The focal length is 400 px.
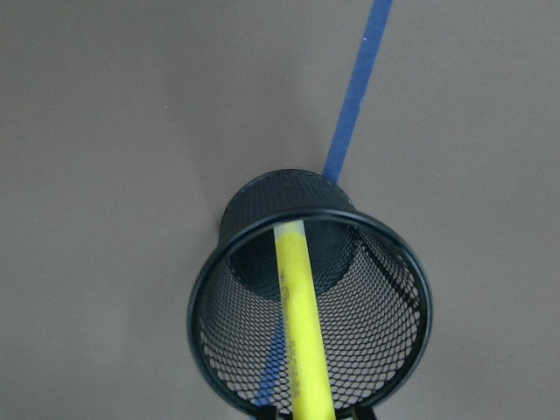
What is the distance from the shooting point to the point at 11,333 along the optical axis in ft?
0.805

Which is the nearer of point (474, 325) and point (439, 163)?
point (439, 163)

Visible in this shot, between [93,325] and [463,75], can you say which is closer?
[463,75]

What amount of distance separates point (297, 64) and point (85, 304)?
0.614ft

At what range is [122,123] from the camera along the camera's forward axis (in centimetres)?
21.7

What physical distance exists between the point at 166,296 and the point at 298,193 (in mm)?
116

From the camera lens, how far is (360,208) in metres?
0.238

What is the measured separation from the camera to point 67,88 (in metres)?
0.211

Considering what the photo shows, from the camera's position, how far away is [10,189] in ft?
0.730

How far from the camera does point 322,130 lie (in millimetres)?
224

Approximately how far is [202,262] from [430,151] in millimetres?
147

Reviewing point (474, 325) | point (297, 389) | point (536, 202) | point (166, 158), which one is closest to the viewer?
point (297, 389)

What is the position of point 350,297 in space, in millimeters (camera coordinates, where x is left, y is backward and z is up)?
(-39, -223, -49)

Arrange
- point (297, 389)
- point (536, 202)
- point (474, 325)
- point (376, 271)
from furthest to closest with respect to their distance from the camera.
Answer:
point (474, 325)
point (536, 202)
point (376, 271)
point (297, 389)

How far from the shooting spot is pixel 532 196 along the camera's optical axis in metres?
0.242

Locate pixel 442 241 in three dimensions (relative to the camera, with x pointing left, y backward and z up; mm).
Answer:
(-99, -246, -20)

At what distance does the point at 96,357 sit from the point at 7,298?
0.207 feet

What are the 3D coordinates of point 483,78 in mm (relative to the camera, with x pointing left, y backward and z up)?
(-112, -222, 72)

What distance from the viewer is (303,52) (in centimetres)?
21.3

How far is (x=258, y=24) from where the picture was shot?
20.8 centimetres

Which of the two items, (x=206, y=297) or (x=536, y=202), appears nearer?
(x=206, y=297)

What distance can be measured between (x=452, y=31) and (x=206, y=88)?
0.134m

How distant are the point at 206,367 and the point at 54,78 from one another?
166 millimetres
